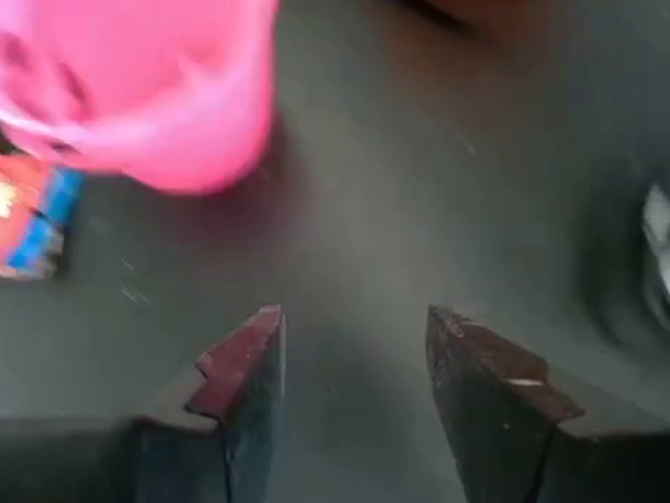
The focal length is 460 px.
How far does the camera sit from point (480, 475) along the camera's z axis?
0.277ft

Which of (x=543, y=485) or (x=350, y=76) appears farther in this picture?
(x=350, y=76)

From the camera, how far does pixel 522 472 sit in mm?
70

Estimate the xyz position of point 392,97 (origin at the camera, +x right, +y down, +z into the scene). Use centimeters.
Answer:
(3.7, -9.9, 30.0)

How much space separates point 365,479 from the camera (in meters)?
0.254

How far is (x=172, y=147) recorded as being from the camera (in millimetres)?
204

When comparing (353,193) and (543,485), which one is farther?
(353,193)

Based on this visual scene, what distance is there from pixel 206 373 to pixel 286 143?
243 mm

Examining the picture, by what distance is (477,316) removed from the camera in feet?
0.889

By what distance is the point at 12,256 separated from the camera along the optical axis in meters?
0.262

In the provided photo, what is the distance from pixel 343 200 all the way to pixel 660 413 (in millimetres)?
212

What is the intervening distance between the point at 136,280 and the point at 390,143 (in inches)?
7.08

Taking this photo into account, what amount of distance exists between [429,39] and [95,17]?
8.18 inches

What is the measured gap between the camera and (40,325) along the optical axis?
0.275 meters

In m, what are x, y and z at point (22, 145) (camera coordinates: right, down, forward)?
(-0.138, -0.047, 0.196)

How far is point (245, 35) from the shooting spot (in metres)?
0.178

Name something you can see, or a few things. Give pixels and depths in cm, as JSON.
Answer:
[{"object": "pink bowl", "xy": [116, 80], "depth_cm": 29.2}]

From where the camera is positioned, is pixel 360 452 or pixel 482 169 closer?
pixel 360 452
